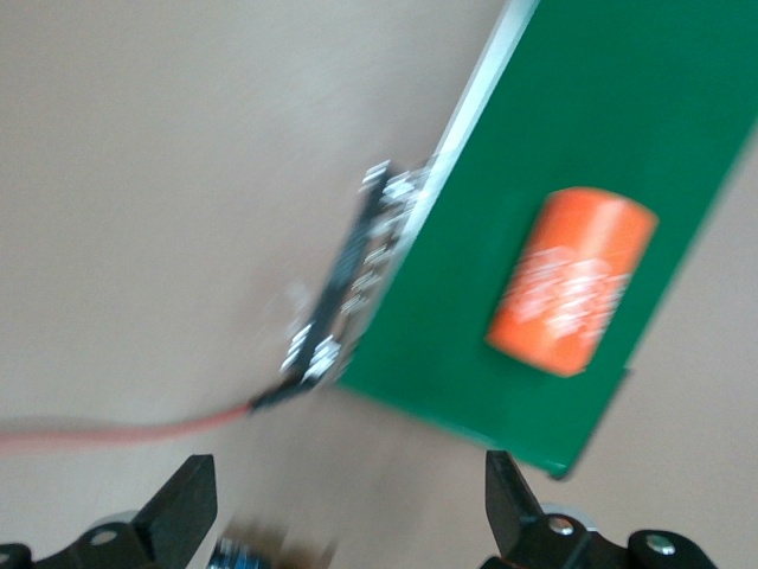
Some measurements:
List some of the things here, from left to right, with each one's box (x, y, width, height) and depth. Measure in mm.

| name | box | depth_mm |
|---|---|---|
| green board | [340, 0, 418, 475] | 239 |
| orange cylinder | [487, 187, 170, 190] | 222 |

